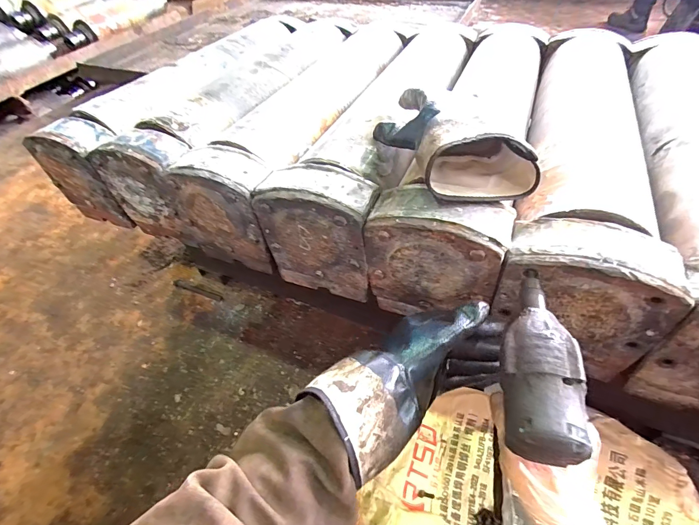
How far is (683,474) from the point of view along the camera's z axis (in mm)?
648

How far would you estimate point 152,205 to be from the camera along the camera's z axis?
1.961ft

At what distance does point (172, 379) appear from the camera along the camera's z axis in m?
0.908

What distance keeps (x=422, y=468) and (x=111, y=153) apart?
798 mm

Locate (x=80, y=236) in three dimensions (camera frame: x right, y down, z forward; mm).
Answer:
(-981, -96, 1311)

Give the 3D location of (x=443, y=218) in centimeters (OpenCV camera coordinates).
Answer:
(10.3, -4.8, 38.9)

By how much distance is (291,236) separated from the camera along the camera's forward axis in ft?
1.601

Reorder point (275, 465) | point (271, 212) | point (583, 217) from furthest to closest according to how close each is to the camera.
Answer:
point (271, 212)
point (583, 217)
point (275, 465)

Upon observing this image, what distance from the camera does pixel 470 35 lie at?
85.5 cm

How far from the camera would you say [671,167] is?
47.6 cm

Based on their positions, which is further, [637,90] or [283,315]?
[283,315]

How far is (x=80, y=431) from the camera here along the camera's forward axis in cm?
82.0

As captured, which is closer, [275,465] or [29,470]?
[275,465]

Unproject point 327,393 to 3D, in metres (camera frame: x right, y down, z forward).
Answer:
(-0.019, 0.112, 0.306)

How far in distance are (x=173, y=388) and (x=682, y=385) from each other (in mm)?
962

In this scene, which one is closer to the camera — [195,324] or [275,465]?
[275,465]

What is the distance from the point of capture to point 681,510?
2.080 ft

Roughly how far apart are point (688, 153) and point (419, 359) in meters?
0.467

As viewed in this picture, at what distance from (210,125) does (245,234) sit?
23.7cm

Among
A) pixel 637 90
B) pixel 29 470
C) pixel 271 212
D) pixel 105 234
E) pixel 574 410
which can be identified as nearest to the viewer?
pixel 574 410

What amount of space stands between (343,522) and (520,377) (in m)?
0.195

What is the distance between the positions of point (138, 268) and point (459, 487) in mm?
1082

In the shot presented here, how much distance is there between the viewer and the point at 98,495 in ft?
2.475
